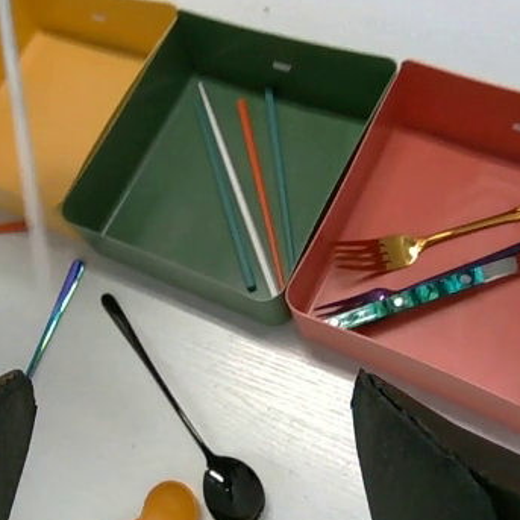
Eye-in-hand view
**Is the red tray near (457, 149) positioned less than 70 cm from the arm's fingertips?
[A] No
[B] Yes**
B

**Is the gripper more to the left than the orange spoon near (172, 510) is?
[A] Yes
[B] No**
B

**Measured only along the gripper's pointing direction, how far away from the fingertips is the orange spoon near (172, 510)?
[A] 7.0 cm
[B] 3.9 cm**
A

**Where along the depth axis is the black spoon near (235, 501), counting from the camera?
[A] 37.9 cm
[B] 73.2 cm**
A

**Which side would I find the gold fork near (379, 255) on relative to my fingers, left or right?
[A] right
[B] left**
A

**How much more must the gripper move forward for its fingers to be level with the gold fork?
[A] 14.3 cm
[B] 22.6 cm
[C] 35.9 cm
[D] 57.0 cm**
B

